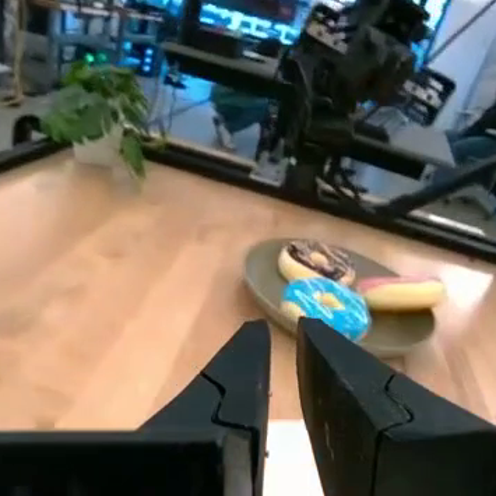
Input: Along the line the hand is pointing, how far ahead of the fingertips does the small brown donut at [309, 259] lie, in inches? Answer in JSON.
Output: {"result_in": 14.1}
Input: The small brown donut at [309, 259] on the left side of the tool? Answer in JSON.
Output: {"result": false}
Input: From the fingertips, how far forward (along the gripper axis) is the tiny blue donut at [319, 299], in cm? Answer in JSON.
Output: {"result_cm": 28.0}
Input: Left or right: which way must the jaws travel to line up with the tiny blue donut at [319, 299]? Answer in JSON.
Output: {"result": "right"}
